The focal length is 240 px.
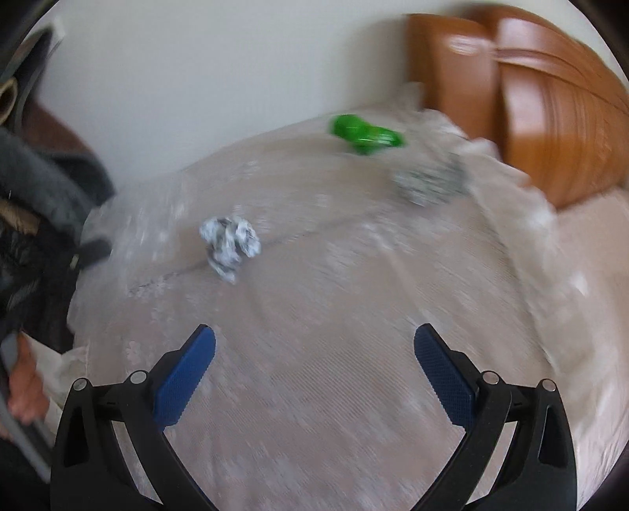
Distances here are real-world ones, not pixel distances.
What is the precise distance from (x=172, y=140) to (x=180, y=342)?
0.421 m

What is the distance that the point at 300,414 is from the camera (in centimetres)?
15.3

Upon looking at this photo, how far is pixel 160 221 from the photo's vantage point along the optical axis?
0.321m

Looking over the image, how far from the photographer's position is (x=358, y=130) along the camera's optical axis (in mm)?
273

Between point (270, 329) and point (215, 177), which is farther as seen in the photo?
point (215, 177)

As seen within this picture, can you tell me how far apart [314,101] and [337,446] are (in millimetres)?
507

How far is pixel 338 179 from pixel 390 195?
6.5 centimetres

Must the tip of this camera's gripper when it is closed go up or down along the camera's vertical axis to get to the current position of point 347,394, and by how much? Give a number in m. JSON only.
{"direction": "down", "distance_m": 0.061}

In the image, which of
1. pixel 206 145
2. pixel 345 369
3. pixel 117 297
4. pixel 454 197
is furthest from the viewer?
pixel 206 145

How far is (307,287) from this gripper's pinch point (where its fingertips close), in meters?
0.080

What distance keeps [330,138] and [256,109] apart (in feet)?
0.611

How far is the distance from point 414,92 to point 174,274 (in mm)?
469

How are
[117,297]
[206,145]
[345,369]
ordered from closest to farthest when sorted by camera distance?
[345,369], [117,297], [206,145]

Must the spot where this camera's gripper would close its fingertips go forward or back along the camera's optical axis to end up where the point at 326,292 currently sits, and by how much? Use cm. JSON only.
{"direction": "forward", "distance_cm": 7.2}

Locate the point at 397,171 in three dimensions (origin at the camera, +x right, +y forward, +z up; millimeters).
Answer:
(96, 256, 101)

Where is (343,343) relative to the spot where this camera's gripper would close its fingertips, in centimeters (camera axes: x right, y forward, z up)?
(2.1, 4.7, -2.8)

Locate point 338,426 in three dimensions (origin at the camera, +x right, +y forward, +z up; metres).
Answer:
(0.017, 0.143, -0.120)

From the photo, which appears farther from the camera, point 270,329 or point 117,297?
point 117,297

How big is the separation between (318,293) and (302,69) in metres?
0.393

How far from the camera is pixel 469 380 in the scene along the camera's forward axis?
0.063m

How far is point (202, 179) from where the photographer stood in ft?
1.144

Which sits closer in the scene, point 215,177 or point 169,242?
point 169,242

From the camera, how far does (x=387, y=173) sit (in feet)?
0.844

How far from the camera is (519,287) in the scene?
0.155 metres

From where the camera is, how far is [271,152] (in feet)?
1.109

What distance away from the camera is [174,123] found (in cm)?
37.5

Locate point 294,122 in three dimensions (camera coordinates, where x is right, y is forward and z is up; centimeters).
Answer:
(-3.9, 42.3, 26.8)
